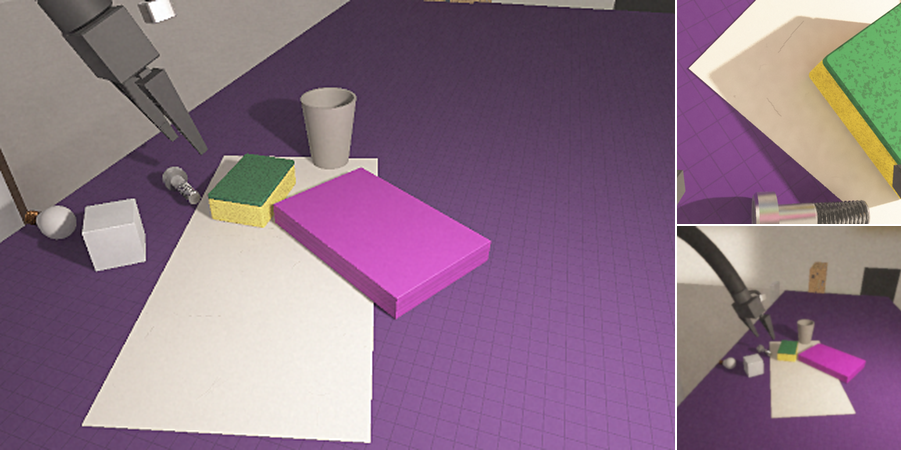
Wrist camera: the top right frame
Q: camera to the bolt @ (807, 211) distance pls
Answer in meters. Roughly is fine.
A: I'd estimate 0.18 meters.
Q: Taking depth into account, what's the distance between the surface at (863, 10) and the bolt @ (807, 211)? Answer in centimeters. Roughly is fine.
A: Best guess: 15 centimeters.
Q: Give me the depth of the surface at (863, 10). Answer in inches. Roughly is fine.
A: Depth: 9 inches.
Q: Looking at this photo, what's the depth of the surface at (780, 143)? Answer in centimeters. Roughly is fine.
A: The depth is 20 centimeters.
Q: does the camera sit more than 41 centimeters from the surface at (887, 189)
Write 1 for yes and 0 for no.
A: 0
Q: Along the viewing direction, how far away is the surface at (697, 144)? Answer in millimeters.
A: Looks like 193 millimeters.
